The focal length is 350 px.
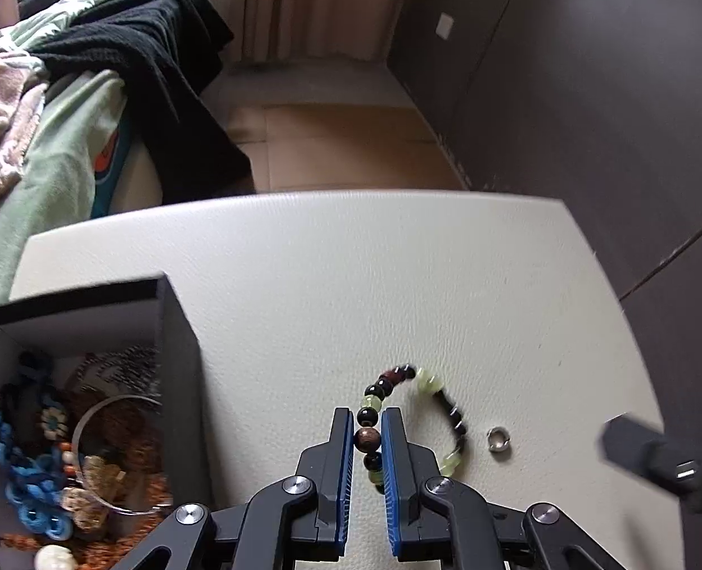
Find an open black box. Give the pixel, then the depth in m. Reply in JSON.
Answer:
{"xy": [177, 332], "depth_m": 0.115}

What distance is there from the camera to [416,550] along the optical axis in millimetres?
63

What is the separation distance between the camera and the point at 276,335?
0.163m

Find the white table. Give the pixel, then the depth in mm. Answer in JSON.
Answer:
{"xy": [362, 276], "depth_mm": 189}

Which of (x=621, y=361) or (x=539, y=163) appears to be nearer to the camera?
(x=621, y=361)

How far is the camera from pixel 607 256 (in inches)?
20.53

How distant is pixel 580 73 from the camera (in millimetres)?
492

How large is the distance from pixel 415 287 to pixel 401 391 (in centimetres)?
6.0

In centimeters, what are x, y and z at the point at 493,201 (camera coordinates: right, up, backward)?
(10.8, 6.6, -24.5)

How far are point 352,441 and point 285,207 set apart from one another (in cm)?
14.8

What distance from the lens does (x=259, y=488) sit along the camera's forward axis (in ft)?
0.407

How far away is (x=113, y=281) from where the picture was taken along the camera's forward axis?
10.2 centimetres

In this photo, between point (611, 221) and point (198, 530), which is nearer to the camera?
point (198, 530)

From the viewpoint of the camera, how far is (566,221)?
25.2 cm

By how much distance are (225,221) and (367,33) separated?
4.708 ft

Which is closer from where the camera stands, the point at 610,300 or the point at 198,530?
the point at 198,530

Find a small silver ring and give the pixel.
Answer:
(498, 439)

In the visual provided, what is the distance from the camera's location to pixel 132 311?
0.375 feet

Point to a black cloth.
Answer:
(149, 51)

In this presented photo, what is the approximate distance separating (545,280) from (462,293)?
0.071 metres

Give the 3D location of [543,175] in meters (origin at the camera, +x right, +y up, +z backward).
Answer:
(0.422, 0.258, -0.662)
